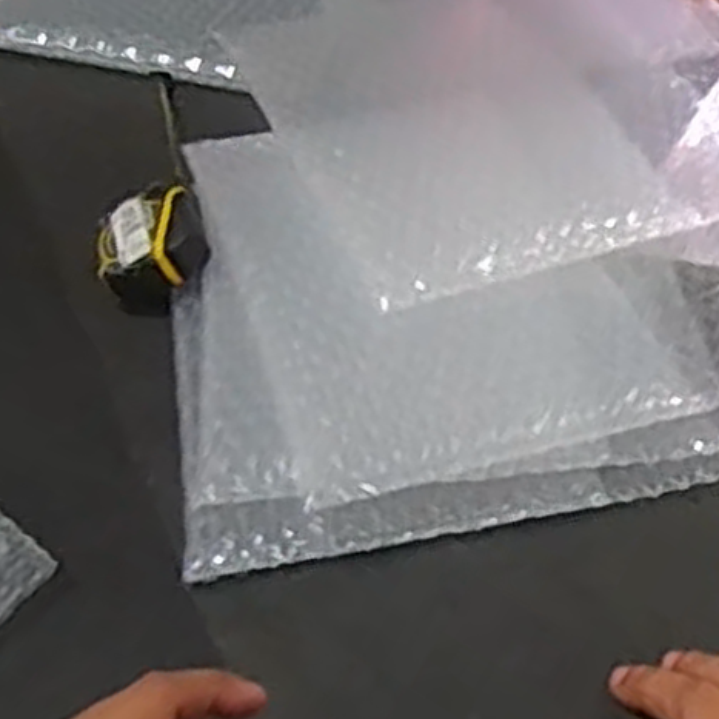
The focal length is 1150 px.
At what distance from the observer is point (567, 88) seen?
0.640 meters

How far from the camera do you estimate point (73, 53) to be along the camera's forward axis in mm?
731

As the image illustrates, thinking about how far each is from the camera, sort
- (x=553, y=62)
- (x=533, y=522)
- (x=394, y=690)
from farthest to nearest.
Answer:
(x=553, y=62), (x=533, y=522), (x=394, y=690)

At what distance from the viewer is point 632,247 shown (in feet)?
1.876

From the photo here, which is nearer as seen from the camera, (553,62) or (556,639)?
(556,639)

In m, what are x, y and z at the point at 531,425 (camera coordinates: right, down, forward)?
(0.072, 0.027, 0.486)

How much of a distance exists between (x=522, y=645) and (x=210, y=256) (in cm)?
24.5

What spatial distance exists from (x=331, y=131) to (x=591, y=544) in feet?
0.841

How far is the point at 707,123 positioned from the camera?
0.618 m

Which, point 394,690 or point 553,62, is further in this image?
point 553,62

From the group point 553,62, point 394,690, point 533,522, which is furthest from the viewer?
point 553,62

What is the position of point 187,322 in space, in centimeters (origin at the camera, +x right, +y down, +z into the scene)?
(-8.6, -1.9, 57.3)

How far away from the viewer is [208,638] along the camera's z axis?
0.465 meters

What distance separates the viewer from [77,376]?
57.7 centimetres

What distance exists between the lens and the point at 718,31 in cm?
70.0

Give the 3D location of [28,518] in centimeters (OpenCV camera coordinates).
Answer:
(-14.3, 6.8, 50.8)

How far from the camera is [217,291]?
566 mm

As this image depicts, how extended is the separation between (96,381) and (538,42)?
0.329 meters

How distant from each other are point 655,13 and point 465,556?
39.5cm

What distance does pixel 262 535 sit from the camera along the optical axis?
485 millimetres

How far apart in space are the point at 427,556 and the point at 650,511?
0.095 metres

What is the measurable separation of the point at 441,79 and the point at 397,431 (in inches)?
9.87

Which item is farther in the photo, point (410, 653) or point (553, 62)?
point (553, 62)
